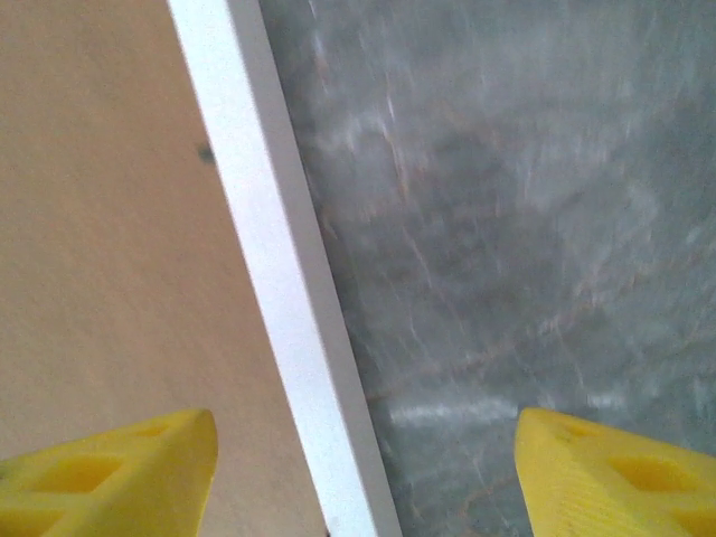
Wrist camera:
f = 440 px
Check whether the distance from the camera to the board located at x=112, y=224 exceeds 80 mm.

yes

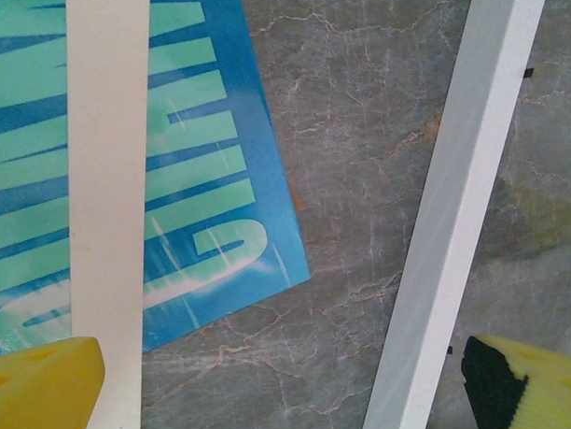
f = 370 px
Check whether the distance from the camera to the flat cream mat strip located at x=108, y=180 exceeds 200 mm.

no

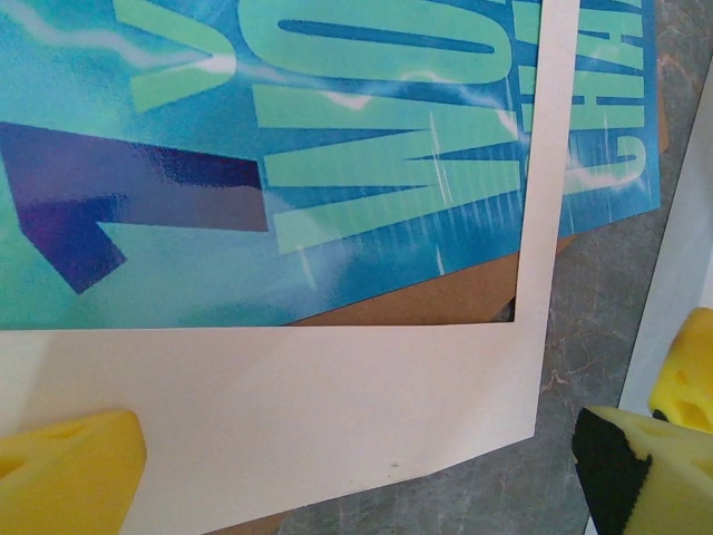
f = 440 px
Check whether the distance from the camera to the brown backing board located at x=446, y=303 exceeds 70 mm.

yes

